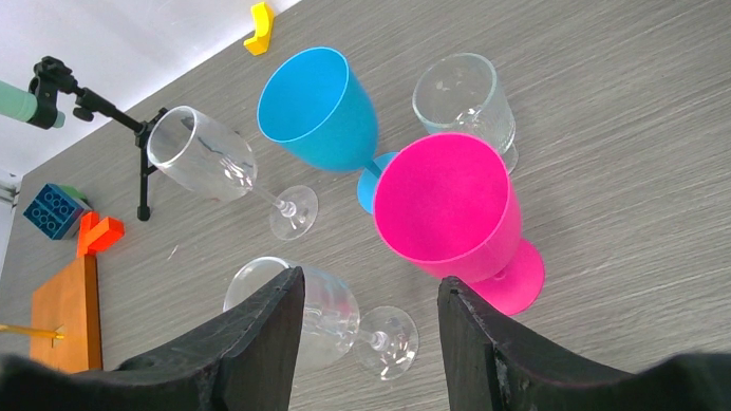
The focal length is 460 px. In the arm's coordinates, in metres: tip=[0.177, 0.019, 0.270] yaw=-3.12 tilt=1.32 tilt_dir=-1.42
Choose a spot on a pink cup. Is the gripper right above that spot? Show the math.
Pink cup: at (448, 213)
Going straight down, the gripper lands at: (526, 371)
Offset right in the image: about -0.023 m
Offset up in the image: about 0.100 m
Image right, in the arm's axes = (cos(yaw), sin(yaw)) = (cos(-3.12), sin(-3.12)) = (-1.000, -0.022)
Image up, in the arm's axes = (-sin(yaw), cos(yaw)) = (0.022, -1.000)
Move = offset right * image right + offset up * image up = -0.023 * (-1.000, -0.022) + 0.100 * (0.022, -1.000) = (0.025, -0.099) m
New position = tip + move = (0.177, 0.019) + (0.025, -0.099) = (0.202, -0.080) m
Length of the move = sqrt(0.025^2 + (-0.099)^2) = 0.102 m
Lined up (within 0.02 m)? 0.102 >= 0.02, so no
